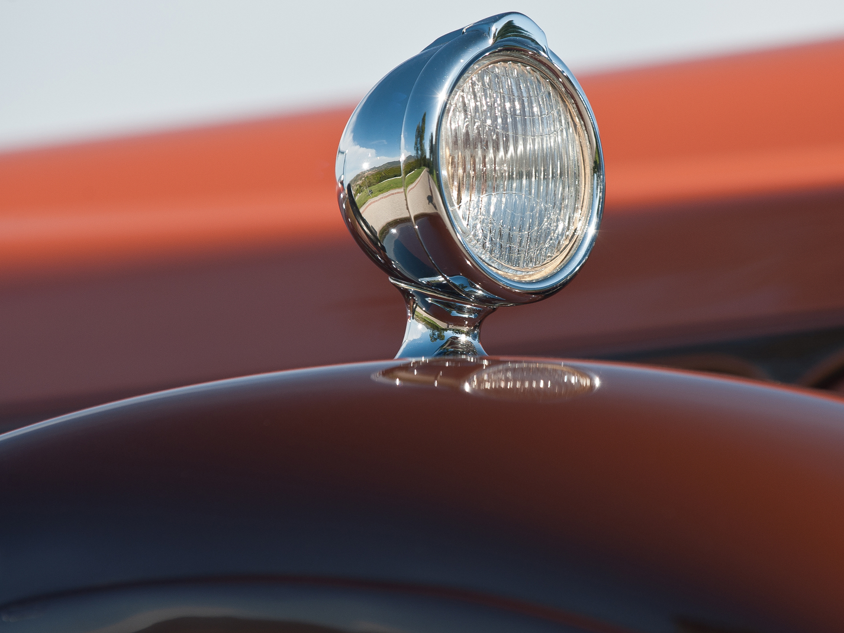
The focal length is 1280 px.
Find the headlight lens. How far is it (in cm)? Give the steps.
Pixel: (516, 168)
Endpoints: (499, 56), (534, 279)
Size in pixels = √((534 − 499)² + (279 − 56)²) = 226 px
Physical size ≈ 7.5 cm
Depth = focal length × physical size ÷ size in pixels = 1280 × 7.5 ÷ 226 = 42.5 cm
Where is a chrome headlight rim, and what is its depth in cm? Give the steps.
Pixel: (431, 148)
Endpoints: (484, 22), (493, 303)
Size in pixels = √((493 − 484)² + (303 − 22)²) = 281 px
Physical size ≈ 9.0 cm
Depth = focal length × physical size ÷ size in pixels = 1280 × 9.0 ÷ 281 = 41.0 cm
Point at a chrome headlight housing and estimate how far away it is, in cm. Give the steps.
Pixel: (474, 170)
Endpoints: (464, 352), (498, 15)
Size in pixels = √((498 − 464)² + (352 − 15)²) = 339 px
Physical size ≈ 11.0 cm
Depth = focal length × physical size ÷ size in pixels = 1280 × 11.0 ÷ 339 = 41.5 cm
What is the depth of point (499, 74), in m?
0.417
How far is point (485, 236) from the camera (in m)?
0.421
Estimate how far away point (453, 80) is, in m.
0.396
